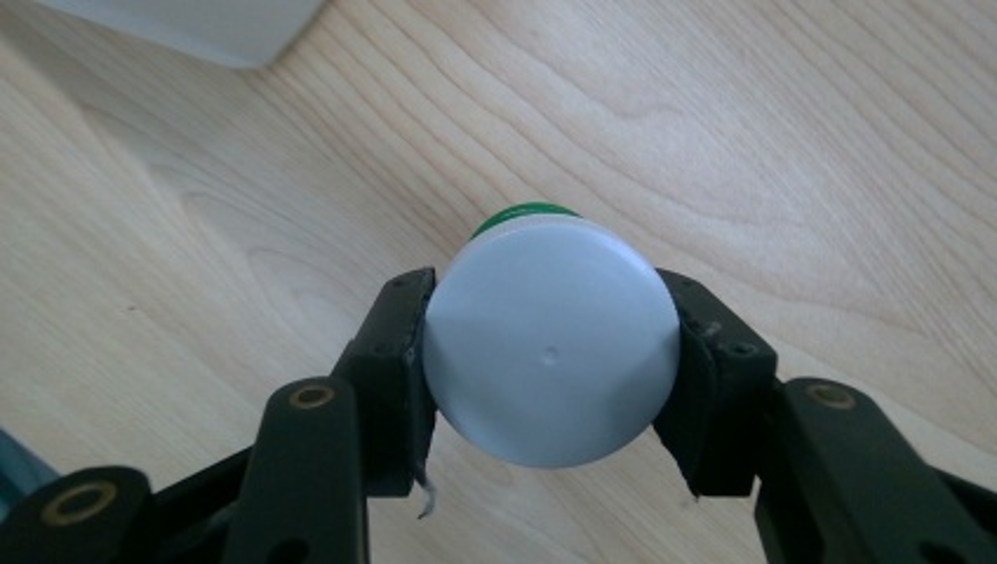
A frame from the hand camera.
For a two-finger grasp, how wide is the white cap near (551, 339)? I'd put it at 4.2 centimeters.
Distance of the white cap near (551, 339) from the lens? About 8.3 centimeters.
